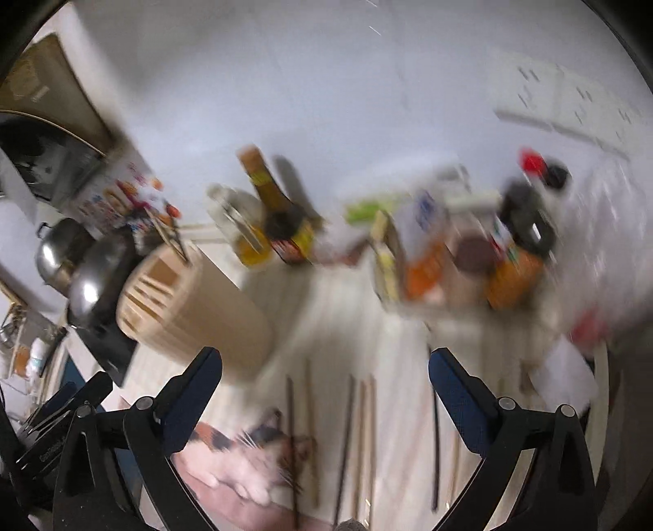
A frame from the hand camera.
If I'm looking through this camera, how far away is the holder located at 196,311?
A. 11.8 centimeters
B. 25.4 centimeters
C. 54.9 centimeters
B
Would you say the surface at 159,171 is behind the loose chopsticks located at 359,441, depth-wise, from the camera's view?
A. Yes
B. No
A
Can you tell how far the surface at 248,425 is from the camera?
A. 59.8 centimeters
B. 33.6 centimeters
B
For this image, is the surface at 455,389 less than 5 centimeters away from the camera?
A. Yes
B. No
B
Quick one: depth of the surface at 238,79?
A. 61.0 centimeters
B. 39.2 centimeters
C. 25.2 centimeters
C
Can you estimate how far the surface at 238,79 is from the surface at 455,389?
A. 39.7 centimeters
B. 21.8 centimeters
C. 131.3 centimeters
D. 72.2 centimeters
A
